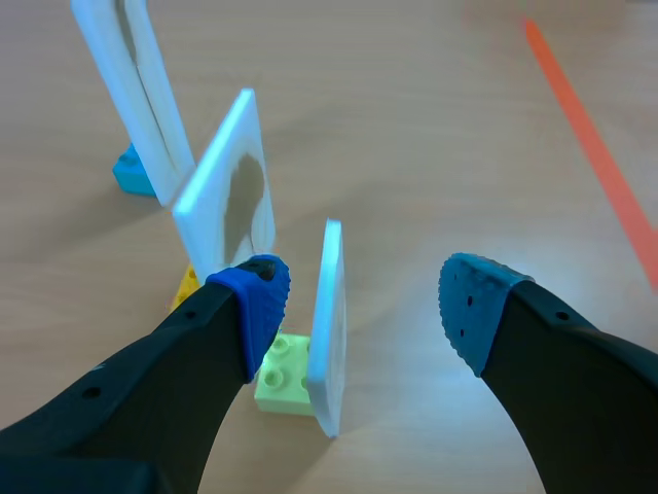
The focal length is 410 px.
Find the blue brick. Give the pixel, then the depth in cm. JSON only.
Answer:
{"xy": [133, 173], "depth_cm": 25.5}

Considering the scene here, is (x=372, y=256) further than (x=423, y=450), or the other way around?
(x=372, y=256)

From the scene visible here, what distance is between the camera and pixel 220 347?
0.335ft

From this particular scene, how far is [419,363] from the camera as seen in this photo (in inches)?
8.00

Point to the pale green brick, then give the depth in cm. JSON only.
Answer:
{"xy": [284, 376], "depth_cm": 18.0}

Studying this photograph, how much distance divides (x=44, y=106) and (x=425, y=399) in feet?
1.184

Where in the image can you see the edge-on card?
(329, 324)

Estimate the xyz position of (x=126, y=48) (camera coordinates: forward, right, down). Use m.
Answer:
(0.193, -0.099, -0.100)

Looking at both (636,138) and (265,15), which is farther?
(265,15)

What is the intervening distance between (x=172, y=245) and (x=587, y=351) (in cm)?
22.2

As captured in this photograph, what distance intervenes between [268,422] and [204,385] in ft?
0.324

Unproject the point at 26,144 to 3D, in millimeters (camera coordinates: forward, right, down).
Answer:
(295, -226, -82)

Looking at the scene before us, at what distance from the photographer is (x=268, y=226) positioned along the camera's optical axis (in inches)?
9.03

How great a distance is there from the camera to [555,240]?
257mm

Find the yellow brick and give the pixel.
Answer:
(186, 292)

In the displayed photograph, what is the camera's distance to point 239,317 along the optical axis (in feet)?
0.366

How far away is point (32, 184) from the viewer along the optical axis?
27.0cm

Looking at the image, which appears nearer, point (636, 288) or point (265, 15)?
point (636, 288)

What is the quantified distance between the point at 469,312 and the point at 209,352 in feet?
0.254

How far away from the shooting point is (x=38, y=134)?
303 millimetres

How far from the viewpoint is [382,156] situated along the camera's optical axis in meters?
0.300
